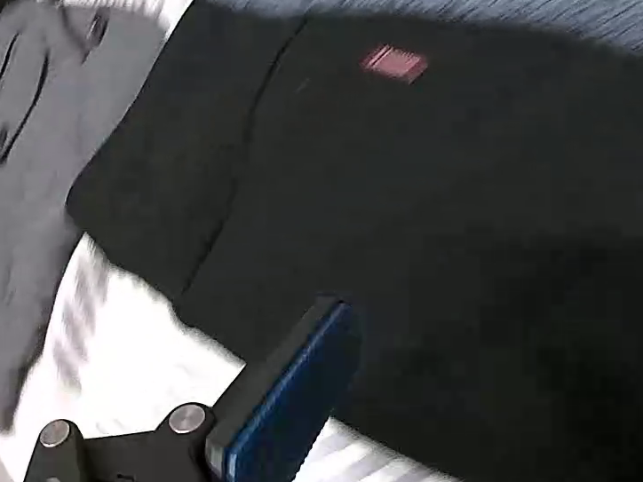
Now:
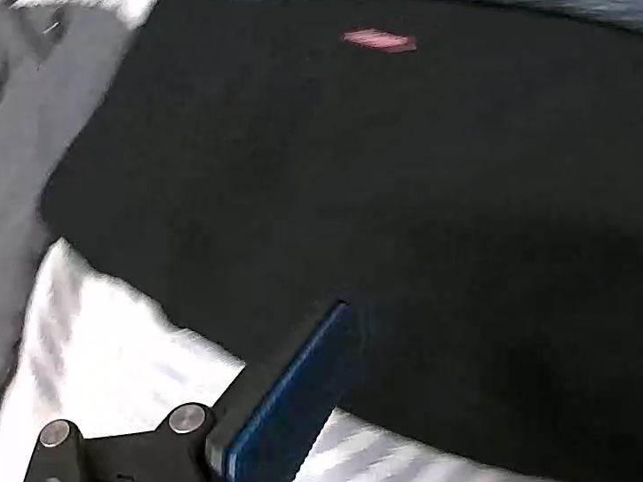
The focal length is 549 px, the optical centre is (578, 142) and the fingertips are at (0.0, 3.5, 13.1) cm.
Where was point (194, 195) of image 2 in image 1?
[211, 202]
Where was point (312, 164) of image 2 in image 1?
[323, 181]
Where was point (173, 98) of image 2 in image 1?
[196, 106]
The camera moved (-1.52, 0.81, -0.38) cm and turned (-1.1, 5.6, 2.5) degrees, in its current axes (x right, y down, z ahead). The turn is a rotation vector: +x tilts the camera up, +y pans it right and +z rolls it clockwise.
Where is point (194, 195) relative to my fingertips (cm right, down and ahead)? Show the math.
Match in image 1: (211, 202)
Lens distortion: too large to triangulate
Depth ≈ 19.5 cm
Right of the camera ≈ -16.7 cm
Down from the camera ≈ 2.3 cm
Offset = (right, down, depth) - fingertips = (-16.7, 2.3, 19.5) - (0.0, 3.5, 13.1) = (-16.7, -1.2, 6.4) cm
Would closing now pinch that exact spot? no
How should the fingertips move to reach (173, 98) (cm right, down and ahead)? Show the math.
Match in image 1: (196, 106)
Lens distortion: too large to triangulate
Depth ≈ 21.2 cm
Right of the camera ≈ -19.6 cm
Down from the camera ≈ -2.1 cm
Offset = (right, down, depth) - fingertips = (-19.6, -2.1, 21.2) - (0.0, 3.5, 13.1) = (-19.6, -5.6, 8.1) cm
Would closing now pinch that exact spot? no
